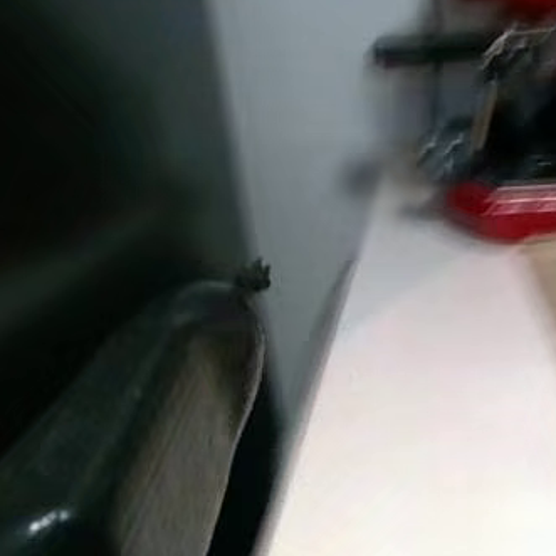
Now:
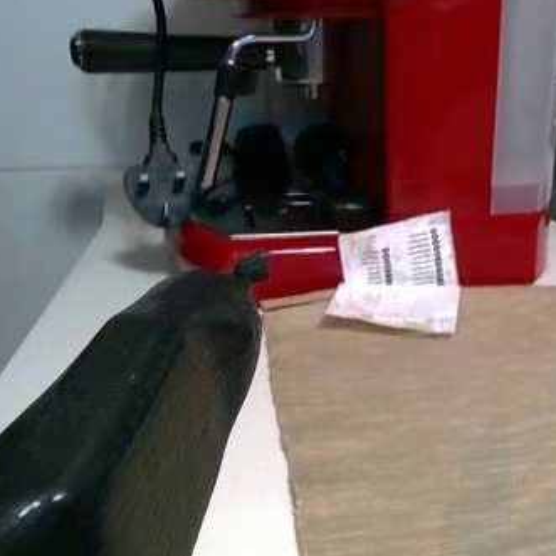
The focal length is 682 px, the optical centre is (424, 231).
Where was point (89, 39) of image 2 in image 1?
[386, 42]
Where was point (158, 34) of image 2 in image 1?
[435, 33]
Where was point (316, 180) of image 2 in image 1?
out of view
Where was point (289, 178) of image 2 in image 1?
[532, 144]
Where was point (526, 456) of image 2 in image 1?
out of view
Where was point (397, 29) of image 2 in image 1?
out of view
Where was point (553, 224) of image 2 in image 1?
out of view
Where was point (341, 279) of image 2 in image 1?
out of view
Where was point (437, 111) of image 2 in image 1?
out of view
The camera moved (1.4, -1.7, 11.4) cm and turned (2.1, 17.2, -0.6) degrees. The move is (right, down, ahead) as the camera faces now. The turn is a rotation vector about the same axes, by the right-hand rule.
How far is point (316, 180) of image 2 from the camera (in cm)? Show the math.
Same point in image 1: out of view, so can't triangulate
Estimated depth ≈ 50.1 cm
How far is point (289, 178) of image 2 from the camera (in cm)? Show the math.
Same point in image 1: (532, 144)
Lens distortion: small
With the camera's turn undone = (532, 144) rotated by (-2.1, -17.2, 0.6) degrees = (326, 170)
Disparity in x = 326 − 289 = 37 px
Pixels from centre = 326 − 424 = -98 px
Depth = (focal length × move right − pixels from centre × move ahead) ÷ disparity = (682 × 1.4 − (-98) × 11.4) ÷ 37 = (954.8 − (-1117.2)) ÷ 37 = 2072 ÷ 37 = 56.0 cm
